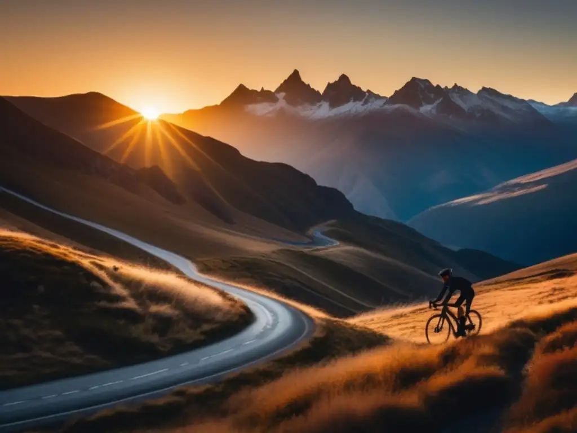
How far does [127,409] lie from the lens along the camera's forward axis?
62.0 feet

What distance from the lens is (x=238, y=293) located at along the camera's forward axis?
5141cm

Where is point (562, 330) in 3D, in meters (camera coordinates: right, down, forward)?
(7.80, 3.25, 14.91)

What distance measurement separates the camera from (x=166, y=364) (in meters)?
25.4

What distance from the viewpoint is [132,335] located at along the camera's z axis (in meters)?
27.8

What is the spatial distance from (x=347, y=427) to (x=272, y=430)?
6.32ft

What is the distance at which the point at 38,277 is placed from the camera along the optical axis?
30562mm

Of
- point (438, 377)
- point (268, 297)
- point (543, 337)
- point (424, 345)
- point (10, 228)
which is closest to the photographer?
point (438, 377)

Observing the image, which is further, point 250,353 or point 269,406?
point 250,353

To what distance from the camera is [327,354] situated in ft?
98.0

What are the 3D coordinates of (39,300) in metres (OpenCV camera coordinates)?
(-13.60, 4.56, 28.53)

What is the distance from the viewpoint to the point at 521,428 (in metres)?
9.77

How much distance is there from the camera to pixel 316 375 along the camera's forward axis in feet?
54.8

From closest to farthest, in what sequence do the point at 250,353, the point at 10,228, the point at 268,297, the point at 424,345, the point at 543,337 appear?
the point at 543,337
the point at 424,345
the point at 250,353
the point at 268,297
the point at 10,228

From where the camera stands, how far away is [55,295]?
29453mm

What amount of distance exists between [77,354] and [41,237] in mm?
52809

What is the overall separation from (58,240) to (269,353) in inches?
2250

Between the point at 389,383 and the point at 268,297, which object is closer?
the point at 389,383

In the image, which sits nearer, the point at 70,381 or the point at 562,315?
the point at 562,315

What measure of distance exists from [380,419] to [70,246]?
209 ft

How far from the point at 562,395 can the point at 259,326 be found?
1016 inches

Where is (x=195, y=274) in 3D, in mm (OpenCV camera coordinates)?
(-12837, 7999, 72438)

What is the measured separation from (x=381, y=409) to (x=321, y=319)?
27.6 meters
